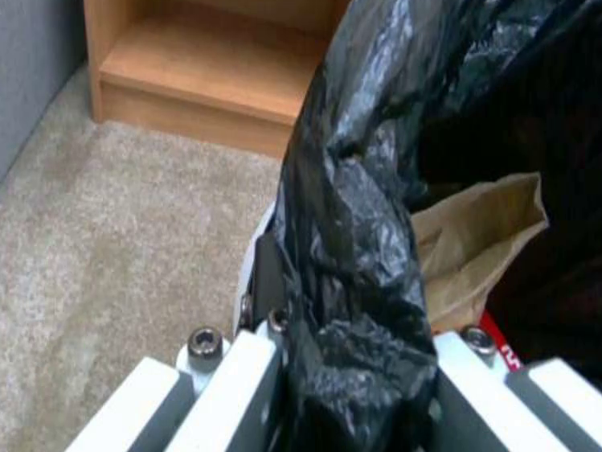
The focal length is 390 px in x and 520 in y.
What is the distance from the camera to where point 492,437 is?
0.235ft

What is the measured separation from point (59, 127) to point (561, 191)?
2.055 feet

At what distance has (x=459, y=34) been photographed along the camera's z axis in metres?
0.116

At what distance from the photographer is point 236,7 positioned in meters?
0.826

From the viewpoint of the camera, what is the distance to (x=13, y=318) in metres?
0.381

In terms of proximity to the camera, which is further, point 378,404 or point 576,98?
point 576,98

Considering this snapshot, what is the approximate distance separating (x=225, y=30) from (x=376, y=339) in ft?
2.472

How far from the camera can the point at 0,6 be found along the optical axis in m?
0.432

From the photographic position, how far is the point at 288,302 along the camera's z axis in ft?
0.328

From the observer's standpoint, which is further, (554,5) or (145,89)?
(145,89)

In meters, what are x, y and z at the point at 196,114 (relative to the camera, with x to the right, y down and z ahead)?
(-0.166, -0.133, 0.616)

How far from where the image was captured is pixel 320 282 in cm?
9.4

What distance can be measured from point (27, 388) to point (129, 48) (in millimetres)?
436

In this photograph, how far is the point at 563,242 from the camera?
215 millimetres

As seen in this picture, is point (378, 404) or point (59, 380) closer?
point (378, 404)

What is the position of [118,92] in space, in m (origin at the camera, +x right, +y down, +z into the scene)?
(-0.284, -0.156, 0.594)

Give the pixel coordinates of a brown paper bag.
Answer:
(470, 247)

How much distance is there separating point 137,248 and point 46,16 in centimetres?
30.5
